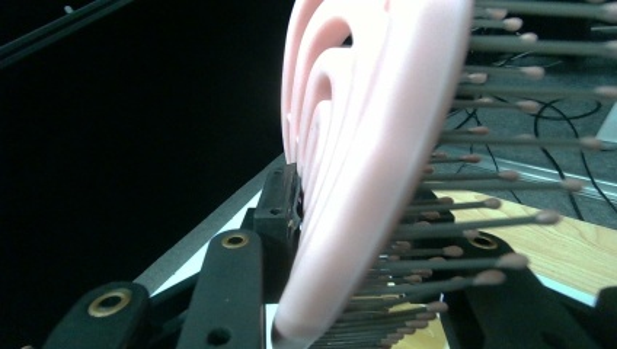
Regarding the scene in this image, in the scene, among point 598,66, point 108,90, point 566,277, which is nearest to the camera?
point 566,277

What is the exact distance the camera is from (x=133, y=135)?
937mm

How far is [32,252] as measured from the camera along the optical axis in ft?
2.791

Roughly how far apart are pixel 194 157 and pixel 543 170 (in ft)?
4.104

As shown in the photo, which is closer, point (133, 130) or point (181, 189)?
point (133, 130)

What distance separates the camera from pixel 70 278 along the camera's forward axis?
3.102 feet

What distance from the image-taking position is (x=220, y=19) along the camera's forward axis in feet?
3.347

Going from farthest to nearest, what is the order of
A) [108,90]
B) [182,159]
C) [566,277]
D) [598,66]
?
1. [598,66]
2. [182,159]
3. [108,90]
4. [566,277]

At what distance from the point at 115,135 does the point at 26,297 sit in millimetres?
512

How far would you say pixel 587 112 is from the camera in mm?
1235

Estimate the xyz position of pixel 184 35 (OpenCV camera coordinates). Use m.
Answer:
(-0.376, -0.421, 0.957)

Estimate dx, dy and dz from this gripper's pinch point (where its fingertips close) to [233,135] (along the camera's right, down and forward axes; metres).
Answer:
(-0.284, -0.148, 1.060)

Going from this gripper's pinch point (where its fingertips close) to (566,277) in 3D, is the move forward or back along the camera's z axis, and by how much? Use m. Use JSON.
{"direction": "forward", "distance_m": 0.201}

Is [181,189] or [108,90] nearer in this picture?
[108,90]

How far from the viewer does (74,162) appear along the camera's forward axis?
0.856m

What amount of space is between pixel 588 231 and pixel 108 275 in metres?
1.212

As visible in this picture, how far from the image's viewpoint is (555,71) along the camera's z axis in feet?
4.774

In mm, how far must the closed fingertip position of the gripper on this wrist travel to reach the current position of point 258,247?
49

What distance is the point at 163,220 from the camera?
1.095 meters

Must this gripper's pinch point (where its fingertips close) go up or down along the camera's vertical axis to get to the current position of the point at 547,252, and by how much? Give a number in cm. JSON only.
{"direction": "down", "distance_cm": 7.7}

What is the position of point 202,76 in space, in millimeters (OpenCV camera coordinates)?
(-343, -320, 1034)

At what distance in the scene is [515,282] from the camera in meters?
0.060

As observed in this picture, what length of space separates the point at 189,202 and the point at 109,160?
31.1 centimetres

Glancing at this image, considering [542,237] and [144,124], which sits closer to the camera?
[542,237]

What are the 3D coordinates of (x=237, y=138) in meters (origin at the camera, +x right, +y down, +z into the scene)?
(-0.263, -0.132, 1.190)

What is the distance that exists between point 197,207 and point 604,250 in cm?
111.4

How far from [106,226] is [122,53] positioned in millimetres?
515
